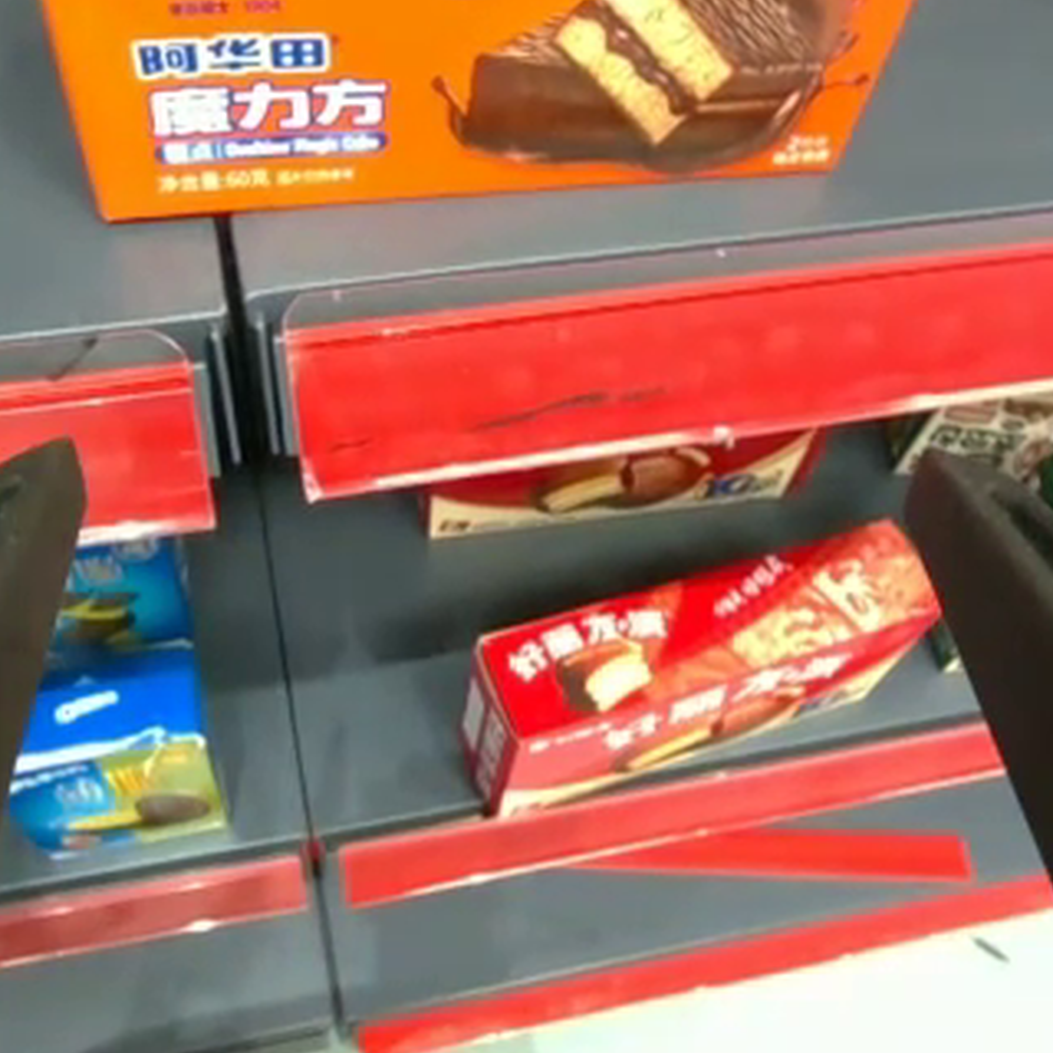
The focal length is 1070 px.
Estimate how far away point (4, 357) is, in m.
0.235
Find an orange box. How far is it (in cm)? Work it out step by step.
Pixel: (310, 64)
Opposite edges: (60, 70), (880, 70)
Apparent size = 880 − 60 = 820 px
Actual size ≈ 18.5 cm
Depth = focal length × actual size / apparent size = 1070 × 18.5 / 820 = 24.1 cm
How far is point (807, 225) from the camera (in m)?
0.265
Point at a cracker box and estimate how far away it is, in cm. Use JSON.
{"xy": [676, 666], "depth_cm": 53.5}
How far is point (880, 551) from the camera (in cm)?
56.7
